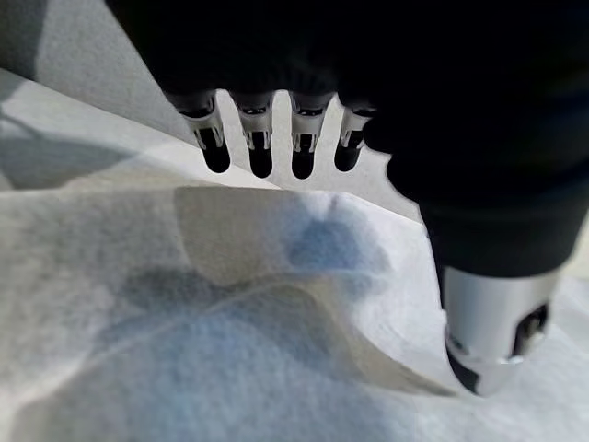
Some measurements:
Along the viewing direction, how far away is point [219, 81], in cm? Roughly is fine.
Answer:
Around 7cm.
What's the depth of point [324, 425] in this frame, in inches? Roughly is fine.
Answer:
Looks like 4in.
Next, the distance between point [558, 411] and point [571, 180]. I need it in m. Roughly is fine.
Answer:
Approximately 0.10m.
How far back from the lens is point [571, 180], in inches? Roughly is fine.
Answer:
Around 2in.
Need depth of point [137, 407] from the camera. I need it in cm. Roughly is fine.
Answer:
Close to 10cm.
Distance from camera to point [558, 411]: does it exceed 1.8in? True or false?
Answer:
true
